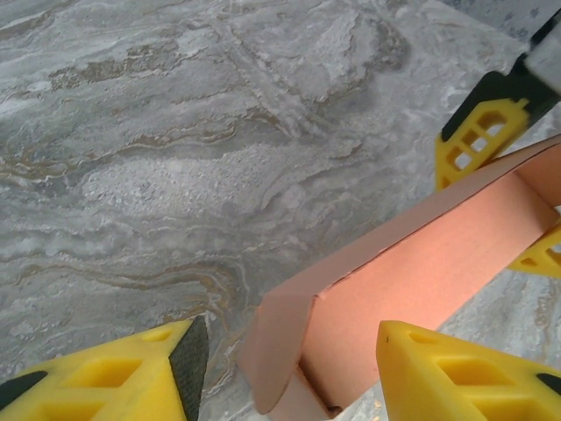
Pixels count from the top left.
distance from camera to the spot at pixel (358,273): 4.7 in
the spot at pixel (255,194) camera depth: 10.3 in
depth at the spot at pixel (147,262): 8.6 in
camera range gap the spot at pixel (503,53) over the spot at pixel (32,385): 15.7 in
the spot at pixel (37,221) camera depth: 8.6 in
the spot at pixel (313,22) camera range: 16.1 in
